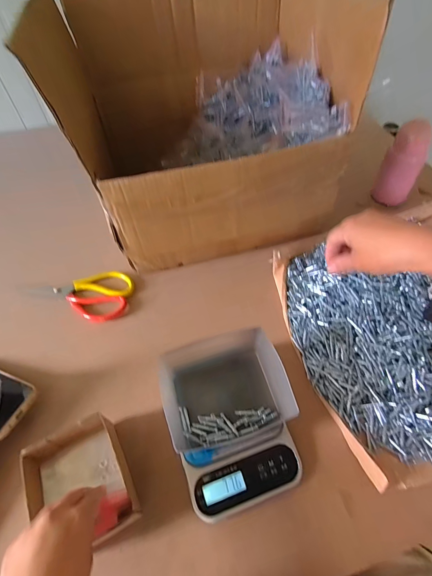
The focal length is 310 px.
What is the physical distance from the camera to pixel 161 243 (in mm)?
559

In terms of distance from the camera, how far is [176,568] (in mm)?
363

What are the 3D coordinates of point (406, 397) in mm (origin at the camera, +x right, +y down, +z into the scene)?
(275, 156, 437)

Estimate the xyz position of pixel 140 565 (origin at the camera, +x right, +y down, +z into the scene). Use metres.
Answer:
(-0.087, 0.319, 0.363)

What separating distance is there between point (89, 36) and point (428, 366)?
814 mm

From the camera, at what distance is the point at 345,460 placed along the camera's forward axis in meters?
0.413

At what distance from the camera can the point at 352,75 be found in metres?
0.485

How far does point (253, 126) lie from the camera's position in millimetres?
656

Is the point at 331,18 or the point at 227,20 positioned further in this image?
the point at 227,20

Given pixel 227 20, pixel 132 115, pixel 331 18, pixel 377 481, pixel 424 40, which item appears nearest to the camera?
pixel 377 481

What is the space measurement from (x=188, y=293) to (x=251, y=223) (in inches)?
7.18

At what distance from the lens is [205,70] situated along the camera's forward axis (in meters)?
0.674

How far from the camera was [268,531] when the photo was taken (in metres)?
0.374

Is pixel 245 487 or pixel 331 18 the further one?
pixel 331 18

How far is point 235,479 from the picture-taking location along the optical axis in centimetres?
39.8

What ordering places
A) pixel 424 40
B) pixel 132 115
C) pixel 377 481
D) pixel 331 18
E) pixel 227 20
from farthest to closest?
pixel 424 40 > pixel 132 115 > pixel 227 20 > pixel 331 18 > pixel 377 481

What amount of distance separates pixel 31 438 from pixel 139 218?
355 millimetres

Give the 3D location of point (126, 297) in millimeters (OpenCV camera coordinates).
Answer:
(-167, 17, 588)

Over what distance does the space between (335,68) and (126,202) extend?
42.1 cm

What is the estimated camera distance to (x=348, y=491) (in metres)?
0.395

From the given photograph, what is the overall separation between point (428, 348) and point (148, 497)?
471 millimetres

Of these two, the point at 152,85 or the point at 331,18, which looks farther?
the point at 152,85

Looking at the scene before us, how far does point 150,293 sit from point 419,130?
1.980ft
